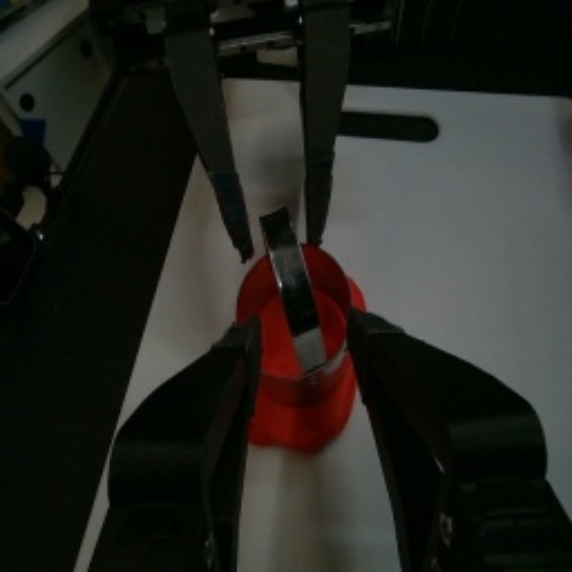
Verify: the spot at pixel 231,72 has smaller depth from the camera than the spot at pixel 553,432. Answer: No.
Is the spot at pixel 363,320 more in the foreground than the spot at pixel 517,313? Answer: Yes.
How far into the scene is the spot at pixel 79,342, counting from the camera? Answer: 21.4 cm.
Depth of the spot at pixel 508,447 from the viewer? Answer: 7.0 cm.
